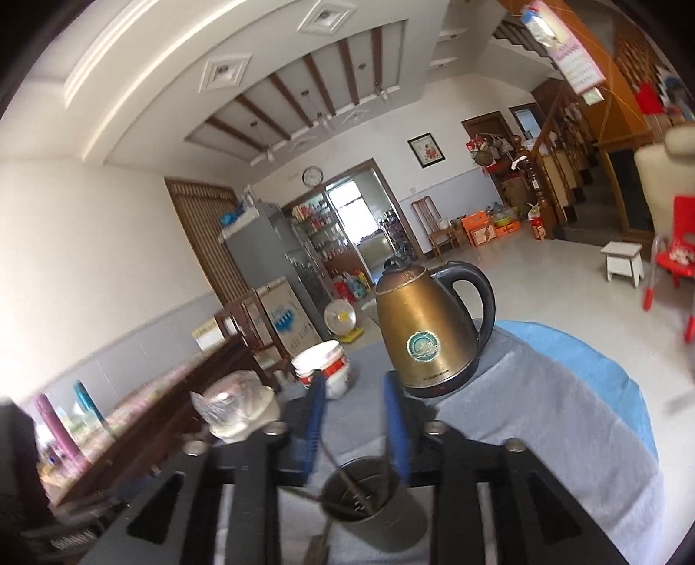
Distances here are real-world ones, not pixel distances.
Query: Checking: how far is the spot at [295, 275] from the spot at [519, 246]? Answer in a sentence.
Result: The actual distance between the spot at [295, 275] and the spot at [519, 246] is close to 2.671 m.
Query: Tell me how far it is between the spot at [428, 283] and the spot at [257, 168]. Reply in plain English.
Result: Straight-line distance, the spot at [428, 283] to the spot at [257, 168]: 4.345 m.
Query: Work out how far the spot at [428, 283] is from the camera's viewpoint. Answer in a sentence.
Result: In camera coordinates, the spot at [428, 283] has a depth of 0.400 m.
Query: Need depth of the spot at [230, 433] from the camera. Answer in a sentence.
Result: Judging by eye, the spot at [230, 433] is 0.463 m from the camera.
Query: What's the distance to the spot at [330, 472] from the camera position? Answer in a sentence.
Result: The depth of the spot at [330, 472] is 0.358 m.
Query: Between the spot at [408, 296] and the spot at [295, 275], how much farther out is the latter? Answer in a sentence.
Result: The spot at [295, 275] sits deeper in the scene than the spot at [408, 296], by 2.518 m.
